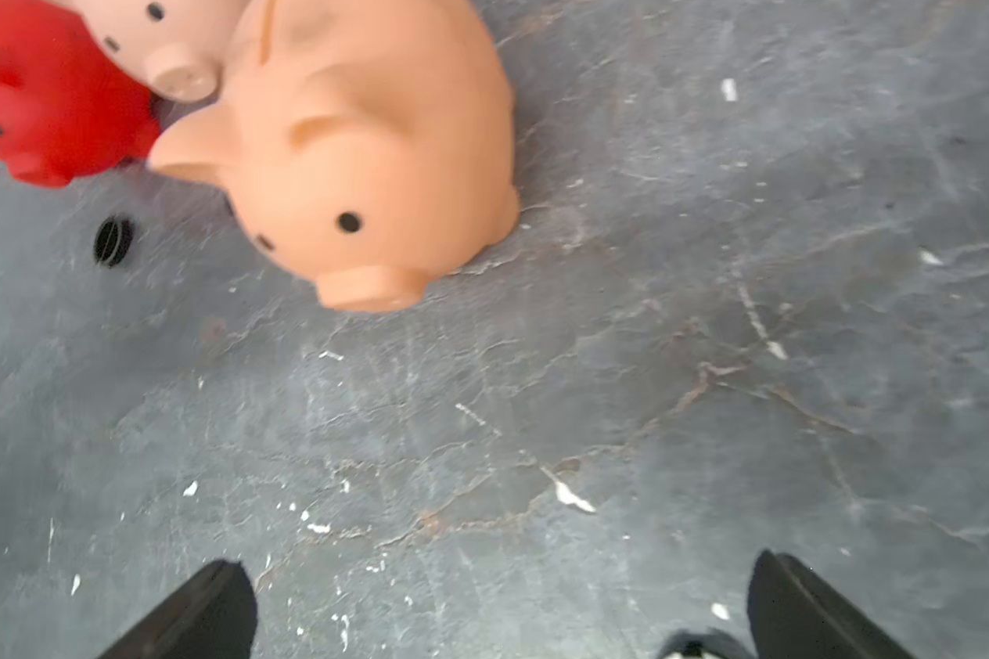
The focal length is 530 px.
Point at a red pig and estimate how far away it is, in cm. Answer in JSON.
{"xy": [38, 98], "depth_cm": 31.4}
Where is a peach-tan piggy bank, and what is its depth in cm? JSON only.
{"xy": [356, 134], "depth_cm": 14.7}
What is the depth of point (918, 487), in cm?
14.7
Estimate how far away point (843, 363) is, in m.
0.161
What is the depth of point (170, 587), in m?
0.282
